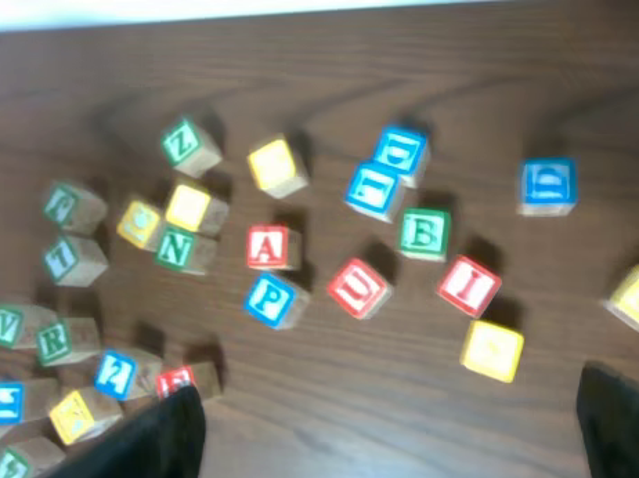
1. So if the yellow cube at (494, 344) were to go to where the blue-edged block at (549, 187) is, what's that move in the camera's left/right, up/down and forward/back? Report lengths in centimetres. Use signs: + is right and down and forward.
(+3.7, -9.9, +0.7)
2. In the robot's view, is the blue-edged block at (549, 187) narrower than 1.5 cm? Reply YES or NO.
NO
3. At a 1.4 cm opening, is the yellow cube at (494, 344) too wide for the gripper fingers? Reply YES or NO.
YES
